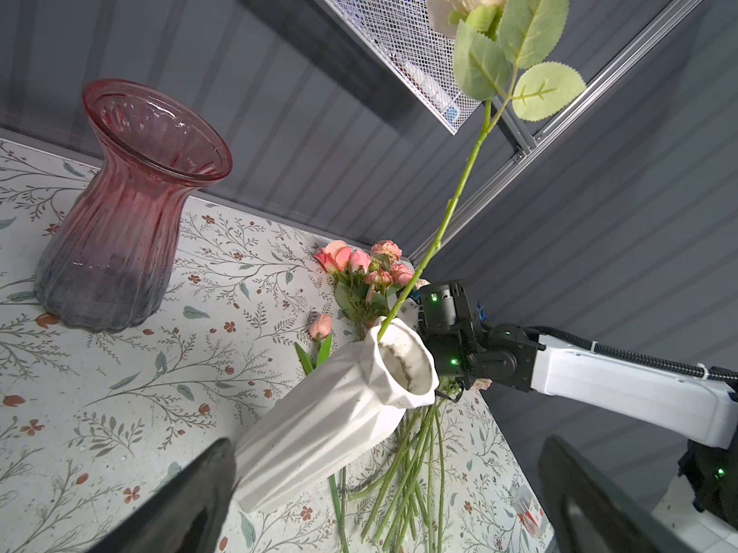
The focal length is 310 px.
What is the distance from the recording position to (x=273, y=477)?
28.4cm

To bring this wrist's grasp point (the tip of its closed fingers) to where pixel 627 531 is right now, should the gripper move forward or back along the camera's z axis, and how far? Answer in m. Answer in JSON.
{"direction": "back", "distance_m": 0.036}

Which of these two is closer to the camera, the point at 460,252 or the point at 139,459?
the point at 139,459

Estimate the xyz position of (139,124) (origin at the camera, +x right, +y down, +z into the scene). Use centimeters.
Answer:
(-19.1, -11.9, 27.3)

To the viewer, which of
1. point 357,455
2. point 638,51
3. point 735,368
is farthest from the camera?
point 638,51

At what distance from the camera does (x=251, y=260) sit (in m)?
0.54

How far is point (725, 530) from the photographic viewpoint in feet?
0.89

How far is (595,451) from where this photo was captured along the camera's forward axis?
0.65 m

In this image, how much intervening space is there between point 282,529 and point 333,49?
1.980 ft

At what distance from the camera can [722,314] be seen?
53.9cm

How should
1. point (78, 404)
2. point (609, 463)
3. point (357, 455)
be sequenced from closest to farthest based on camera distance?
1. point (357, 455)
2. point (78, 404)
3. point (609, 463)

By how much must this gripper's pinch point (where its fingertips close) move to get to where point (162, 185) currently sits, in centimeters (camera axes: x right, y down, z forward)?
(-16.3, -11.7, 15.6)

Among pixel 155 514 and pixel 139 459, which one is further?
pixel 139 459

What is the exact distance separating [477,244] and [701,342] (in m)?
0.52

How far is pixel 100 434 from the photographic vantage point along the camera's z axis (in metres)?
0.29

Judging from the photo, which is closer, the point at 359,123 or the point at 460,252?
the point at 359,123

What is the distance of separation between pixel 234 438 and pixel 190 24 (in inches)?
18.96

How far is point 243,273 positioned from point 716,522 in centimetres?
62.9

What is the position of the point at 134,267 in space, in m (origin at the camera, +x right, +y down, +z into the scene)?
(-0.214, -0.008, 0.299)

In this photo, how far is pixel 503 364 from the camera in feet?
1.19

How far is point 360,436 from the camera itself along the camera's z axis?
0.24m

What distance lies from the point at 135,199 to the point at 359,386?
224mm

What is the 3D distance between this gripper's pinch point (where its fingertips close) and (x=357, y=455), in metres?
0.19

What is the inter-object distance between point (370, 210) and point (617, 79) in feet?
2.15

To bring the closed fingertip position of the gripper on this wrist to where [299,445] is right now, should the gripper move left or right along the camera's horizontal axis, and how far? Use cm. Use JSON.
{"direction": "left", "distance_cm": 6.2}

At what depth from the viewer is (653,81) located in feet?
2.15

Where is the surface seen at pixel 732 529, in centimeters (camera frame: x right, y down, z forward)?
(34.5, 22.4, 26.9)
